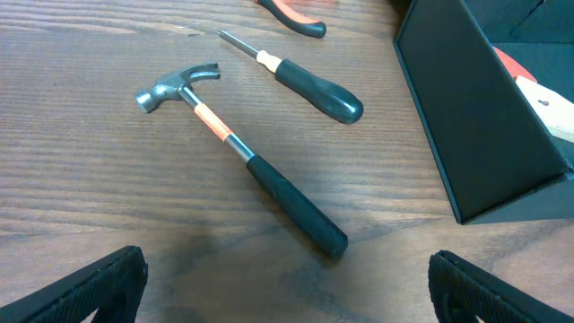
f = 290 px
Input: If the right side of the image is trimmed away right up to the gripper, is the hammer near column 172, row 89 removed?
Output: no
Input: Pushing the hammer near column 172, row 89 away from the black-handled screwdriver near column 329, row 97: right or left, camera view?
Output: left
